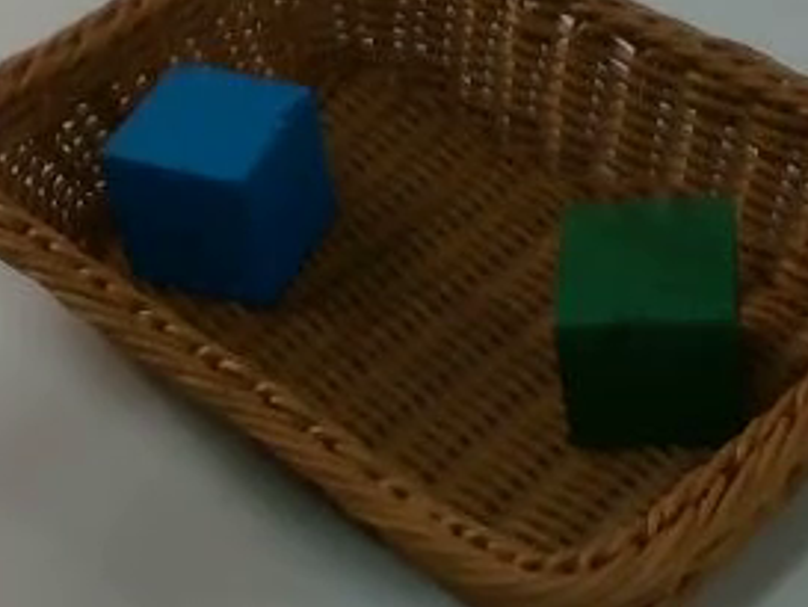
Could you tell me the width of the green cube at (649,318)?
Around 5 centimetres across.
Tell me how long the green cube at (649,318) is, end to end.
It comes to about 7 centimetres.
